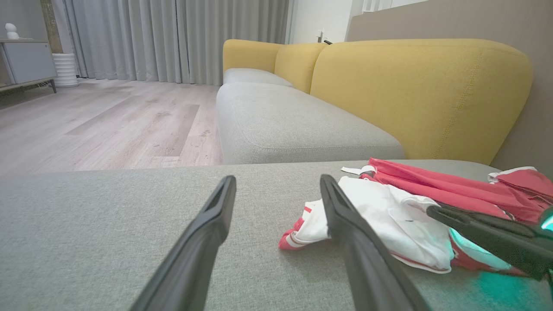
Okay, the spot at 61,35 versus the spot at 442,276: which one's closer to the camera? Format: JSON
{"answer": "spot at 442,276"}
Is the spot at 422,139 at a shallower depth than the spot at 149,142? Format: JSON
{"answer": true}
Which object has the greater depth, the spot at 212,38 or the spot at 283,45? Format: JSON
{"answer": "spot at 212,38"}
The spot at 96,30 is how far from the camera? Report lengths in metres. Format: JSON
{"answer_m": 2.67}
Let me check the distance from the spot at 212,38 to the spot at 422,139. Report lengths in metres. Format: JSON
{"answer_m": 3.29}
